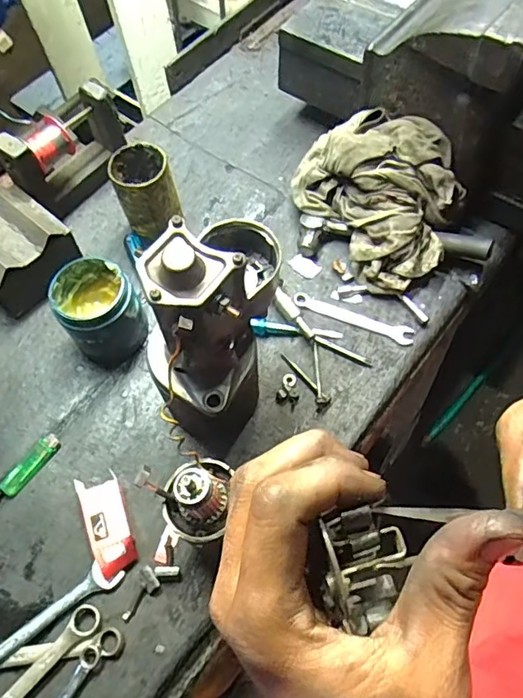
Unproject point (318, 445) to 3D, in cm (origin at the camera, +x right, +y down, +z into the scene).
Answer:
(2.3, 4.0, 21.4)

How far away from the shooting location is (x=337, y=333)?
672mm

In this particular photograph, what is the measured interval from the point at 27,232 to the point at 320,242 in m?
0.386

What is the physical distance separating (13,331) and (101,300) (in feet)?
0.456

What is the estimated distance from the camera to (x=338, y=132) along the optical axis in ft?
2.211

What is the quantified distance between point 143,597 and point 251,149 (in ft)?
2.169

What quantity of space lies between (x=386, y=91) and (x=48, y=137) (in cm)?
43.8

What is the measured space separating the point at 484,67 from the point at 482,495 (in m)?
1.180

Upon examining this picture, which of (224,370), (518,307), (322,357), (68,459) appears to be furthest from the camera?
(518,307)

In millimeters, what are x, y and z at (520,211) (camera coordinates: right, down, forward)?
(336, -178, 679)

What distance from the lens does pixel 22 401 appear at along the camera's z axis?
65.0 cm

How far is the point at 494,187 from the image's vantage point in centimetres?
67.4

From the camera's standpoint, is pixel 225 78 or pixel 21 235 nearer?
pixel 21 235

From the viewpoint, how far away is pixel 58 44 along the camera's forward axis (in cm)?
115.1

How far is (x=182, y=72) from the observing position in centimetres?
90.3

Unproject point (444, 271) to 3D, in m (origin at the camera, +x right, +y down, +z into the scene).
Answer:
(0.243, -0.104, 0.698)

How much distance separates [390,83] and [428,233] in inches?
7.48

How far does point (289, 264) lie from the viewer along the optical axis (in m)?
0.728

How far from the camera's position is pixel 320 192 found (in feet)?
2.361

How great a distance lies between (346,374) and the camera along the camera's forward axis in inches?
25.62

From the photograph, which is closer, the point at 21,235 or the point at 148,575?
the point at 148,575

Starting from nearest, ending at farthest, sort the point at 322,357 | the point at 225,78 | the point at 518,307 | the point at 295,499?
1. the point at 295,499
2. the point at 322,357
3. the point at 225,78
4. the point at 518,307
